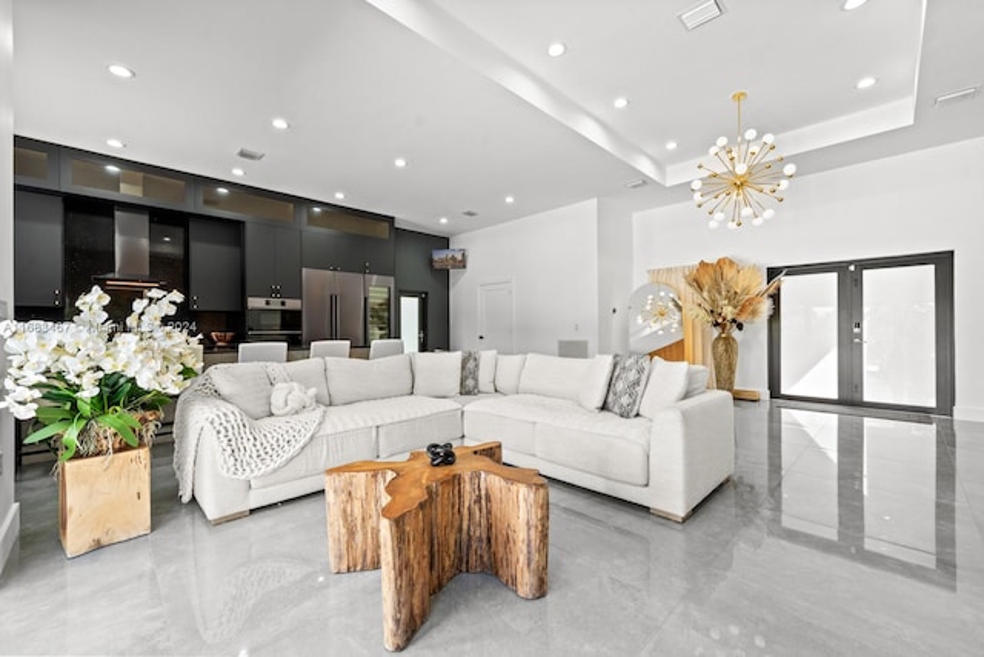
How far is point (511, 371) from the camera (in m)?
4.05
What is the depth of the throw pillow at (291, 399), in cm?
293.9
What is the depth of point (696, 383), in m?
2.88
